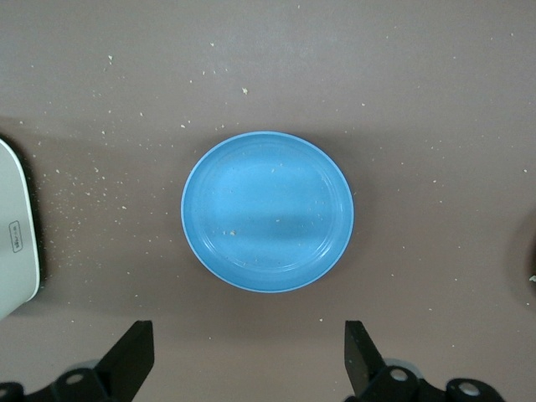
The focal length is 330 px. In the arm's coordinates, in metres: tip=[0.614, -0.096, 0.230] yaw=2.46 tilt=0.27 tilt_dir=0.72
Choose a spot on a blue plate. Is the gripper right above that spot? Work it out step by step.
Blue plate: pixel (266, 205)
Spot straight below the gripper: (270, 189)
Offset right in the image ~ -0.005 m
Offset up in the image ~ -0.021 m
Image right, in the arm's axes = (cos(yaw), sin(yaw)) = (cos(2.46), sin(2.46)) = (-0.777, 0.630)
Image up, in the arm's axes = (-sin(yaw), cos(yaw)) = (-0.630, -0.777)
Move = offset right * image right + offset up * image up = -0.005 * (-0.777, 0.630) + (-0.021) * (-0.630, -0.777) = (0.017, 0.013) m
New position = tip + move = (0.614, -0.096) + (0.017, 0.013) = (0.631, -0.083) m
Distance to move = sqrt(0.017**2 + 0.013**2) = 0.021 m
Lined up (within 0.02 m)? 0.021 >= 0.02, so no
